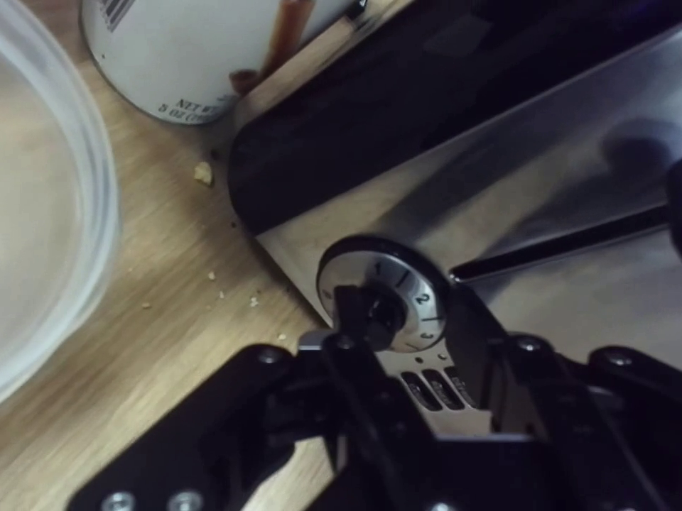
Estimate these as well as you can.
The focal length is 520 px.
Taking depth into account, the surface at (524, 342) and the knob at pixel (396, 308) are 51 millimetres apart.
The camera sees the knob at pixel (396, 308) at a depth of 173 millimetres.
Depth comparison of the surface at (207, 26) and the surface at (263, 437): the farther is the surface at (207, 26).
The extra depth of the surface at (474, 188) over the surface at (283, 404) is 32 millimetres.
